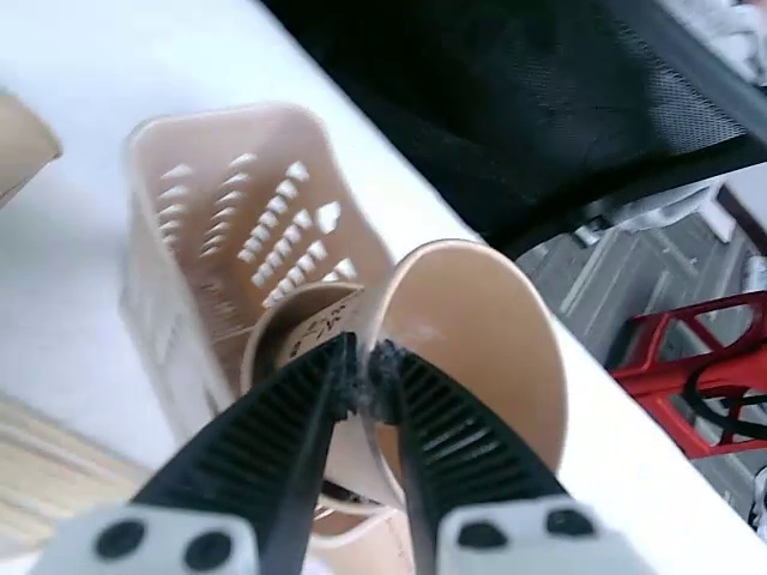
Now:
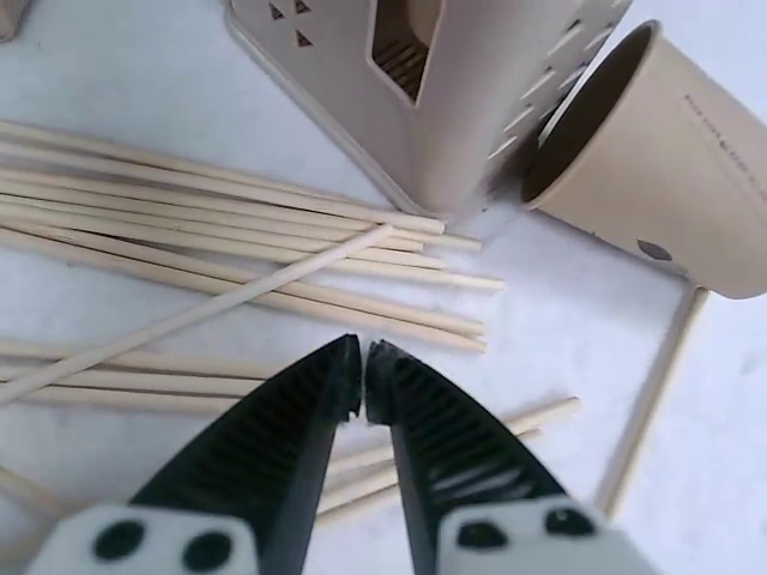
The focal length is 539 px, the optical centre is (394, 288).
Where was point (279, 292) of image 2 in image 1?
hidden
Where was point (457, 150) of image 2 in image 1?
hidden
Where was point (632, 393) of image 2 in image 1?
out of view
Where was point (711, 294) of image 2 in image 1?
out of view
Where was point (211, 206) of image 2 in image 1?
[45, 466]
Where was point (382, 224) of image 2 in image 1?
hidden
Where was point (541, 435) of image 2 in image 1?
out of view
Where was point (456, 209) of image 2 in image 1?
hidden
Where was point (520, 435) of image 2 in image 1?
out of view
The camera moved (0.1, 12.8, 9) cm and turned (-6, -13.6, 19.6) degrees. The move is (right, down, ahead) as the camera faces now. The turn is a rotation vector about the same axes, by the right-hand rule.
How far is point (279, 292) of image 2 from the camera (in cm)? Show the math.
Match in image 1: hidden, so can't triangulate
Estimated depth ≈ 20.1 cm
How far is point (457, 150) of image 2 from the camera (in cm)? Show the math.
Match in image 1: hidden, so can't triangulate
Estimated depth ≈ 17.2 cm
